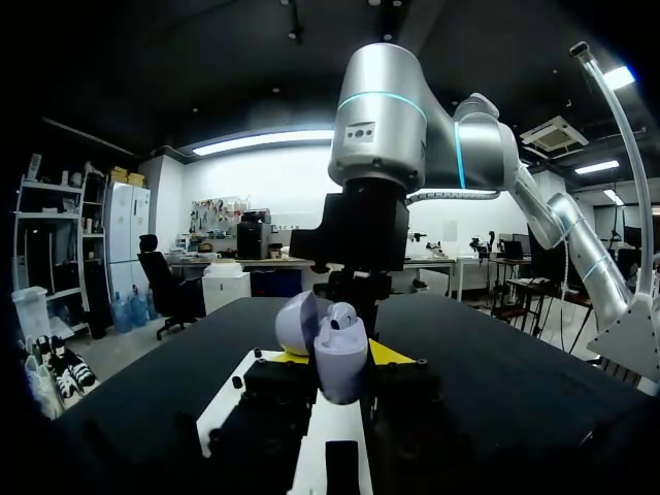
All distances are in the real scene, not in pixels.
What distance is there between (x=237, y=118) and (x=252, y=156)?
2.372 feet

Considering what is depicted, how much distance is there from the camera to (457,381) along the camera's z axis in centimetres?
22.0

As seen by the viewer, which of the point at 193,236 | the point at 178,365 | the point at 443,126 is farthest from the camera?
the point at 193,236

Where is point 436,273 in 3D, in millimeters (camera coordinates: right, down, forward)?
(1388, 215, 3097)

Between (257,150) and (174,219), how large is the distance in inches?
72.93

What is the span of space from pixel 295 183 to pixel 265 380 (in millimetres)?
3277

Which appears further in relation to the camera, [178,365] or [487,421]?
[178,365]

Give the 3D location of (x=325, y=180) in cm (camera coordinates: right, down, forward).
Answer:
(-29.2, -116.0, 306.0)

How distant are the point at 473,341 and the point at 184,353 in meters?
0.504

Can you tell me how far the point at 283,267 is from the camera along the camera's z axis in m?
2.890

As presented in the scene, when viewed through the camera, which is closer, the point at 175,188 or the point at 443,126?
the point at 443,126

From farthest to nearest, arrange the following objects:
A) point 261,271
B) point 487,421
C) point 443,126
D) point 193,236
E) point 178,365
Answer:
point 193,236 → point 261,271 → point 178,365 → point 443,126 → point 487,421

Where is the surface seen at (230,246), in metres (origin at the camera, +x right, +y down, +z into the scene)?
(-1.748, -0.193, 2.993)

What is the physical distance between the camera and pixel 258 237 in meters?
2.547

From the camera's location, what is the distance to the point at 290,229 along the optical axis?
3.024m

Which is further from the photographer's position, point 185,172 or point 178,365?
point 185,172

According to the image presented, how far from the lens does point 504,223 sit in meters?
3.146

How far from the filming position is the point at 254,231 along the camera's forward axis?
253.4cm

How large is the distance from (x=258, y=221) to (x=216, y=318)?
2.394 meters

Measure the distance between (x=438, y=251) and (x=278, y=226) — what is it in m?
2.192

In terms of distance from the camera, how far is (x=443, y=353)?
29.9 centimetres

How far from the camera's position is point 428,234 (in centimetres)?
310.5

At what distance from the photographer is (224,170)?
118.16 inches
